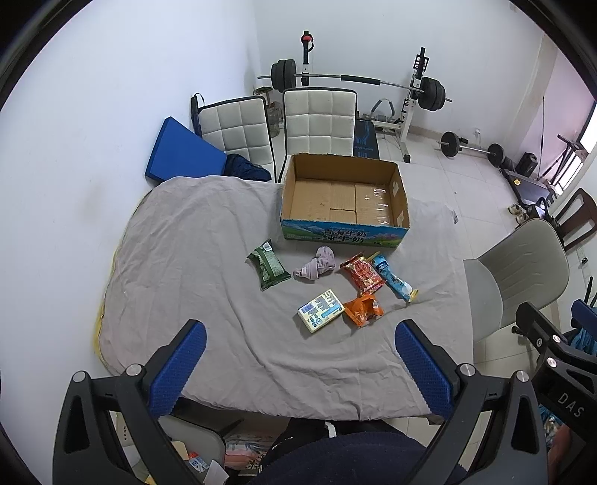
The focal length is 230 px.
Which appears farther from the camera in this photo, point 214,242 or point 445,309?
point 214,242

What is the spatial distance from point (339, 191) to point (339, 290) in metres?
0.31

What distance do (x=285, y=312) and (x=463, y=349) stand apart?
1.561 feet

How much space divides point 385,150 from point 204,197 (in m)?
1.76

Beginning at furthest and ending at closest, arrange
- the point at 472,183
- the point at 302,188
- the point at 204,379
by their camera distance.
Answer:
the point at 472,183 > the point at 302,188 > the point at 204,379

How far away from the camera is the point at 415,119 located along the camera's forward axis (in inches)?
73.89

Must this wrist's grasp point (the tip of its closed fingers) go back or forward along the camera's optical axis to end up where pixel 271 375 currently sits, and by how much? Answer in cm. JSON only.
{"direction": "forward", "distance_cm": 31.7}

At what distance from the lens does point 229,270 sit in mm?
573

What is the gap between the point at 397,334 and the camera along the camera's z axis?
0.11 metres

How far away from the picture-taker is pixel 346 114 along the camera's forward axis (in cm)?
101.1

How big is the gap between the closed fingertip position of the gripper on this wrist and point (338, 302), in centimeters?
37.6

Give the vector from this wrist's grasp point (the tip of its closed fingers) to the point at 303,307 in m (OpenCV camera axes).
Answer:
(0.005, 0.088, 0.361)

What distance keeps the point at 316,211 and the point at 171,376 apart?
61.2 cm

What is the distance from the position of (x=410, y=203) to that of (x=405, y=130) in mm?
1613

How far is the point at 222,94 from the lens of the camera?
3.737 feet

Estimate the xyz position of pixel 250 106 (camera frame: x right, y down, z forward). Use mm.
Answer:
(-247, -698, 930)

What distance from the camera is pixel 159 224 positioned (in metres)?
0.64

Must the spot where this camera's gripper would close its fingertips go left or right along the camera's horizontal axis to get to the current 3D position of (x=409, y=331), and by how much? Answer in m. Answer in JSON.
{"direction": "right", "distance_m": 0.055}

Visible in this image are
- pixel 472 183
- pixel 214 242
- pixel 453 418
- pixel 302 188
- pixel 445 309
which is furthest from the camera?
pixel 472 183

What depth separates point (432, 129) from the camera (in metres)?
1.92

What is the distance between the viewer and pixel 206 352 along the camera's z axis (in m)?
0.47

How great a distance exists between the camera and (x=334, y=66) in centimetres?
153.1

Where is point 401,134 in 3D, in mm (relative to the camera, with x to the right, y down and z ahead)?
(953, -1121, 1846)

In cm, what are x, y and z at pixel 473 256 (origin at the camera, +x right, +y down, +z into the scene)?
(125.1, 3.9, 133.4)

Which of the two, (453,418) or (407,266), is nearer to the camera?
(453,418)

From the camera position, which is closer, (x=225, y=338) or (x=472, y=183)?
(x=225, y=338)

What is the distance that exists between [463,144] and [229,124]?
97.50 inches
